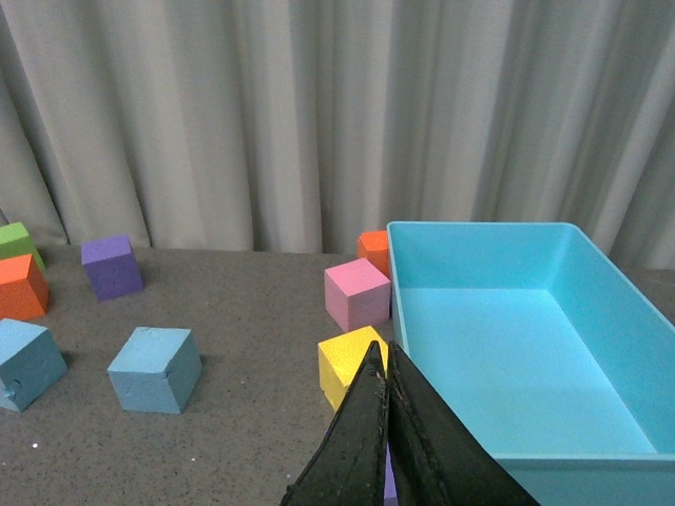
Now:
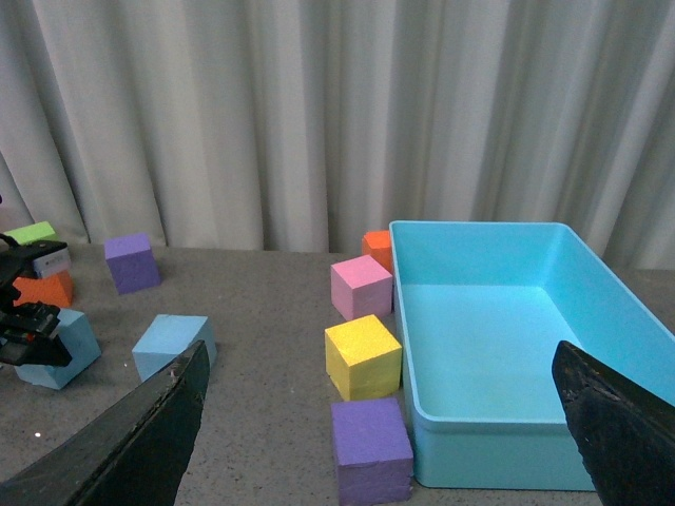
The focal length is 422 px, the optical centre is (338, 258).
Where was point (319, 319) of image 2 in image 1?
[312, 328]
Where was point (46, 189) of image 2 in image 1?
[20, 188]
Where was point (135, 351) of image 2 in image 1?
[110, 370]
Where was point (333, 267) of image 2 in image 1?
[327, 272]
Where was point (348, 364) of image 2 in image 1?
[343, 383]
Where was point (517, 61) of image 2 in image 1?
[522, 49]
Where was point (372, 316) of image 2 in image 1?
[369, 328]
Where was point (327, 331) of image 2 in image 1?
[321, 345]
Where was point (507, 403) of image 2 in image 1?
[515, 420]
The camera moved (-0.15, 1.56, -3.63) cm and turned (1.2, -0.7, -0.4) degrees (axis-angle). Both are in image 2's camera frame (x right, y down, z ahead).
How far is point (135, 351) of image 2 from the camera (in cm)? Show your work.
Match in image 1: (110, 370)
Lens distortion: small
Corrected for the turn = (110, 370) rotated by (-1.2, 0.7, 0.4) degrees = (115, 377)
Disparity in y = 377 − 351 = 26 px
Pixels from centre = 377 − 258 = 119 px
Depth = (focal length × move down − pixels from centre × move ahead) ÷ disparity = (422 × 1.56 − 119 × (-3.63)) ÷ 26 = (658.32 − (-431.97)) ÷ 26 = 1090.29 ÷ 26 = 41.9 cm
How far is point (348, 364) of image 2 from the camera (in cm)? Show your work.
Match in image 1: (343, 383)
Lens distortion: small
Corrected for the turn = (343, 383) rotated by (-1.2, 0.7, 0.4) degrees = (347, 393)
Disparity in y = 393 − 364 = 29 px
Pixels from centre = 393 − 258 = 135 px
Depth = (focal length × move down − pixels from centre × move ahead) ÷ disparity = (422 × 1.56 − 135 × (-3.63)) ÷ 29 = (658.32 − (-490.05)) ÷ 29 = 1148.37 ÷ 29 = 39.6 cm
